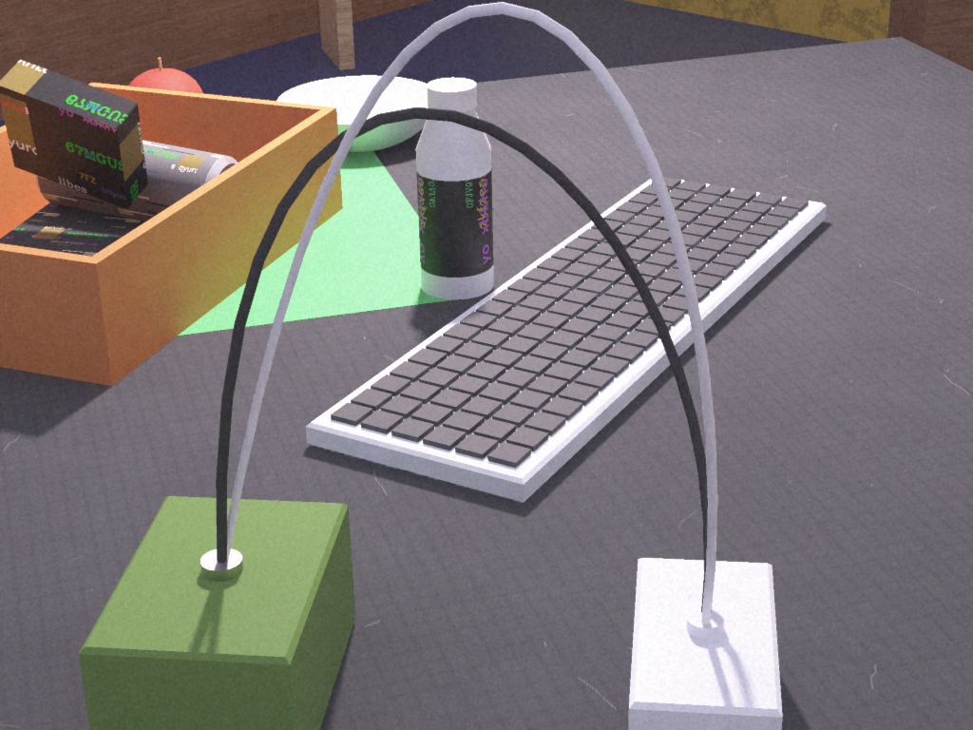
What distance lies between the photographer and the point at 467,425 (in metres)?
0.870

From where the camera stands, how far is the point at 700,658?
63.8 centimetres

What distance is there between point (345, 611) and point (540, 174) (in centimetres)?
61.0

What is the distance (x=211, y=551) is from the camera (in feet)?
2.206

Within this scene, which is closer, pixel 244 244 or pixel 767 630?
pixel 767 630

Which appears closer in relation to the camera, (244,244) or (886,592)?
(886,592)

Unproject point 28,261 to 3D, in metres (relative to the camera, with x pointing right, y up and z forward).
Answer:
(-0.256, 0.058, 0.942)

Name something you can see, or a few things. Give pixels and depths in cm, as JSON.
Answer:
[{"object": "keyboard", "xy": [562, 342], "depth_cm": 95.8}, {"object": "box", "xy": [74, 134], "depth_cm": 104.3}]

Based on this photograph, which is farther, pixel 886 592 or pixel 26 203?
pixel 26 203

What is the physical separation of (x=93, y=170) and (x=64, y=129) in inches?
1.28

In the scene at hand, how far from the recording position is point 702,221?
1.124 metres

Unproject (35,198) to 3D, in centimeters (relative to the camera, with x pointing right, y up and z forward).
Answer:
(-31.7, 11.7, 118.4)

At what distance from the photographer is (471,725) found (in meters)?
0.675

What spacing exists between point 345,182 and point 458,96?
265mm

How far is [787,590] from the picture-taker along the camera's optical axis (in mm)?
758

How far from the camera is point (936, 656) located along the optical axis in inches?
28.00

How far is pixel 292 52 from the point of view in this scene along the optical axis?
4.664 meters

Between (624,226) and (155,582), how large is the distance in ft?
1.762
